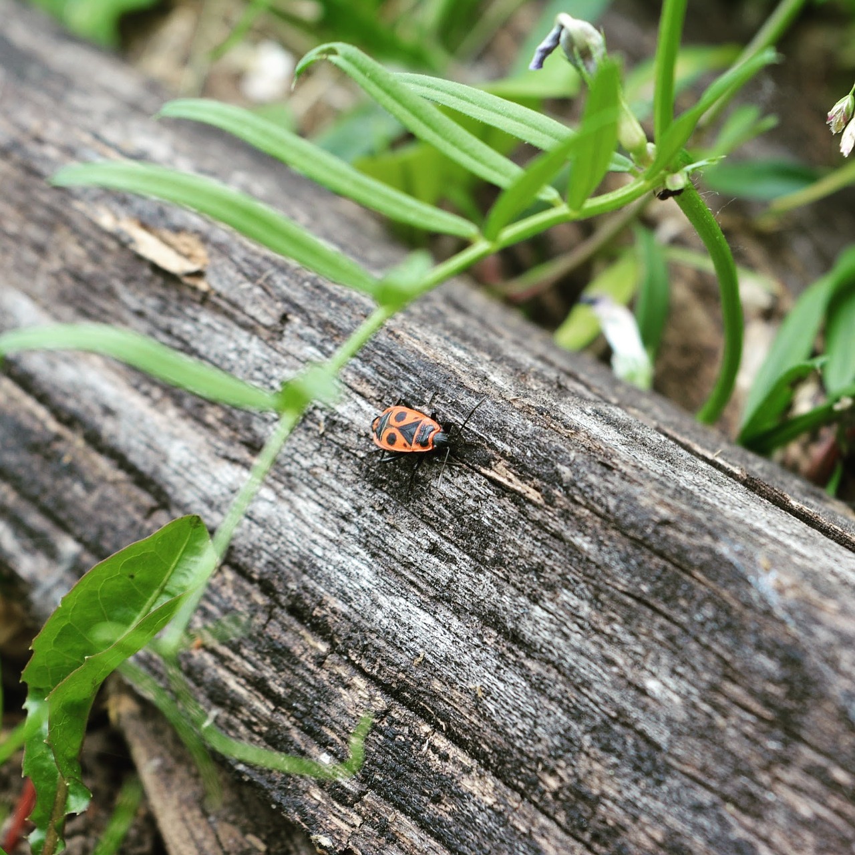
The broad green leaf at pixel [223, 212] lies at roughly 11 centimetres from the camera.
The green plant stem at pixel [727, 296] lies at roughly 15 centimetres from the camera.
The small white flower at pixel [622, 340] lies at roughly 18 centimetres from the camera.
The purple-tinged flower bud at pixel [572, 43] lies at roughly 13 centimetres from the camera.
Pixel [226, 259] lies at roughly 15 centimetres from the camera.
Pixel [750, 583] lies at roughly 11 centimetres from the camera.
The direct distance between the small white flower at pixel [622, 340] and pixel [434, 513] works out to 6 centimetres.
